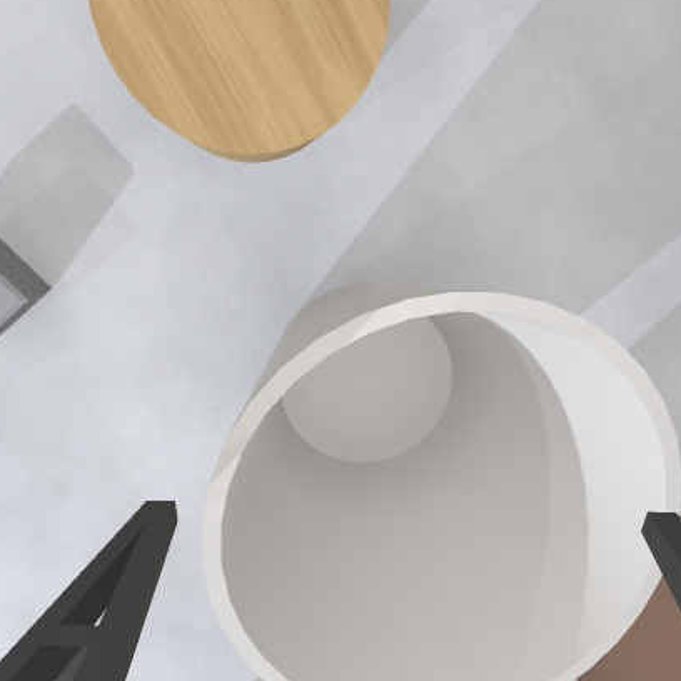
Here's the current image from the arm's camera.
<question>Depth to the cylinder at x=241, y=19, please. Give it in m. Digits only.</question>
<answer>0.118</answer>
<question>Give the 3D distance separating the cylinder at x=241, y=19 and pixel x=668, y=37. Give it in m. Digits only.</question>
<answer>0.129</answer>
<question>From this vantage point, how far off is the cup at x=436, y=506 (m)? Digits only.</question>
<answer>0.168</answer>
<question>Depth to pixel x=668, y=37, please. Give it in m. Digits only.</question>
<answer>0.180</answer>
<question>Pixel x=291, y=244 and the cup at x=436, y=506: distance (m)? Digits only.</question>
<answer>0.083</answer>
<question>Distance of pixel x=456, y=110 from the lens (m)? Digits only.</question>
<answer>0.177</answer>
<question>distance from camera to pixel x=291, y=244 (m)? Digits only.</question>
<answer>0.180</answer>
